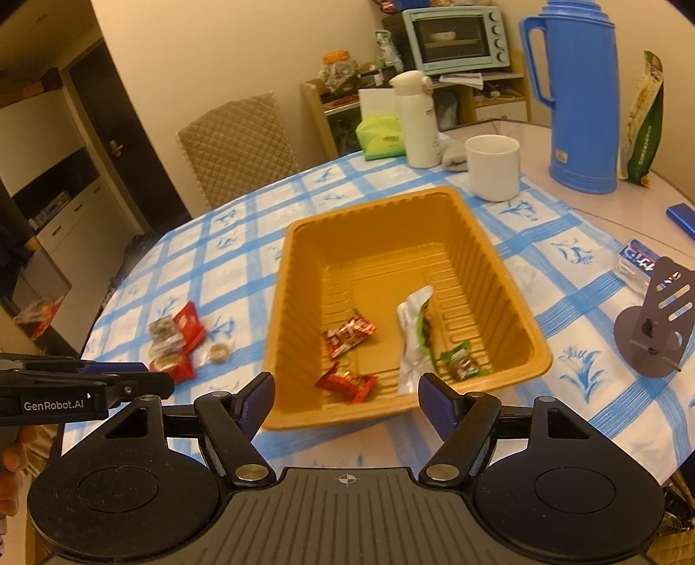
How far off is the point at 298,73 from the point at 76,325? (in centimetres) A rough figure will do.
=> About 214 centimetres apart.
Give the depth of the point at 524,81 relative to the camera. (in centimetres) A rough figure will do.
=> Somewhere near 99 centimetres.
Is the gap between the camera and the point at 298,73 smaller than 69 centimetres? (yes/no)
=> no
